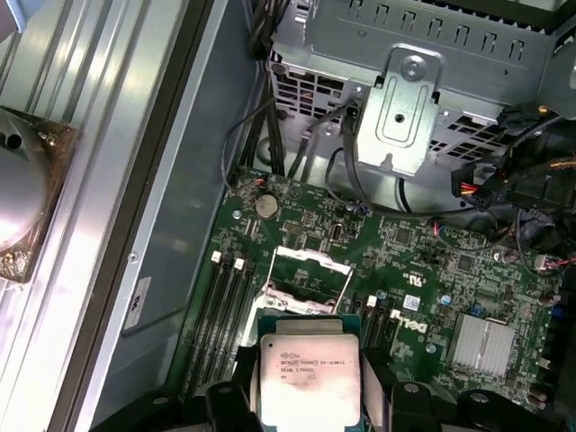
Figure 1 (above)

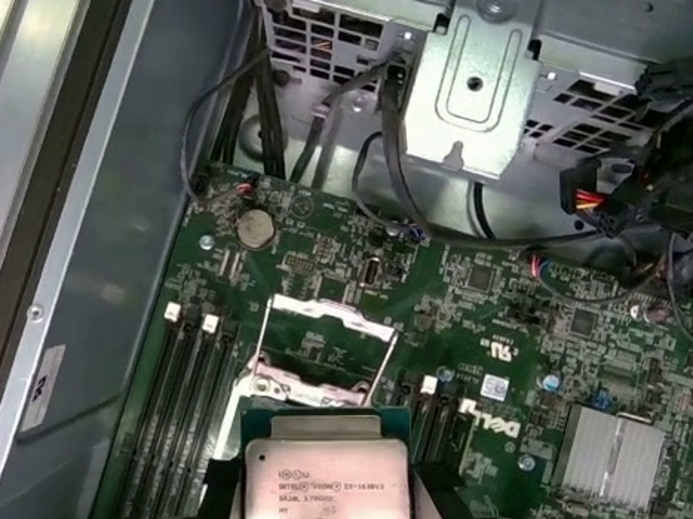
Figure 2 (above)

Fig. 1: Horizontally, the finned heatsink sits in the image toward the right.
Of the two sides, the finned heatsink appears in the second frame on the right.
